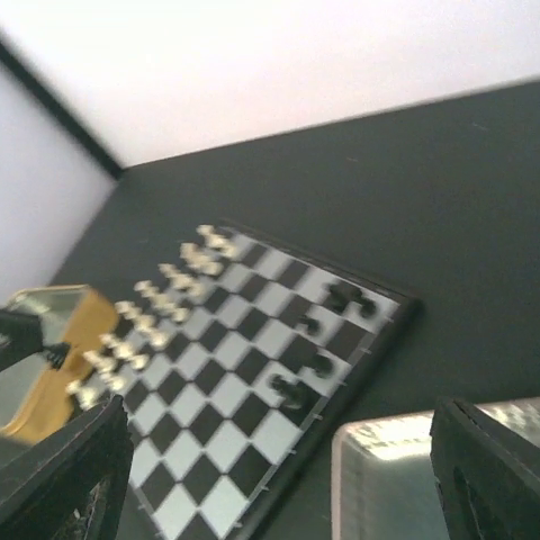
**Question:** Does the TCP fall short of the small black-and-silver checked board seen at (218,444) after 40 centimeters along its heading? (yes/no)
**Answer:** no

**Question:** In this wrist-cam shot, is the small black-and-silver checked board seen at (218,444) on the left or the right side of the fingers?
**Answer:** left

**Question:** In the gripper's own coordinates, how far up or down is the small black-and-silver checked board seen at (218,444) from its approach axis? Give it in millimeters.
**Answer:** down 214 millimeters

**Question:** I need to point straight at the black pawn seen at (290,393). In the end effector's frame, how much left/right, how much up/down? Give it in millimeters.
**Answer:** right 11 millimeters, then down 159 millimeters

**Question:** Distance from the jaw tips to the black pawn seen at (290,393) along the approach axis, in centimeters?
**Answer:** 19.1 centimeters

